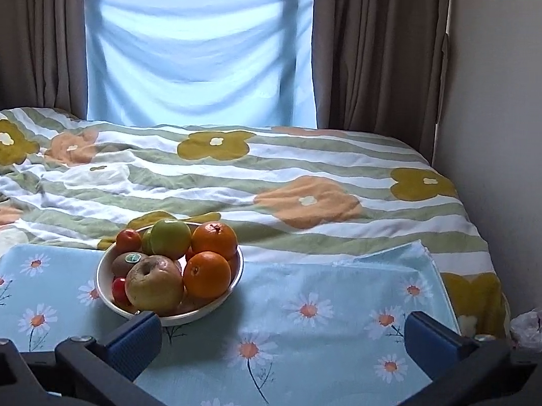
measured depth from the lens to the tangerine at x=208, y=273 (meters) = 0.425
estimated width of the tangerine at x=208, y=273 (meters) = 0.055
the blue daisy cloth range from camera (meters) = 0.429
